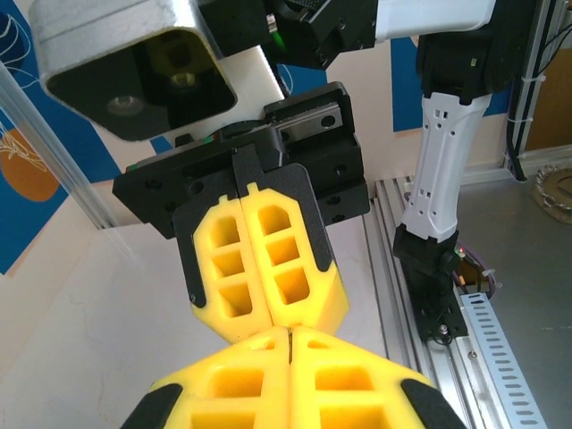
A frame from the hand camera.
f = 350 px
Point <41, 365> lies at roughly 66.2 centimeters from the camera.
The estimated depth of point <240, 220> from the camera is 12.3 centimeters.
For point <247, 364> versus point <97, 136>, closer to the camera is point <247, 364>.
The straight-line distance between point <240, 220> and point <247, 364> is 5.9 centimeters.
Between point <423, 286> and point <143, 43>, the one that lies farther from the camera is point <423, 286>.
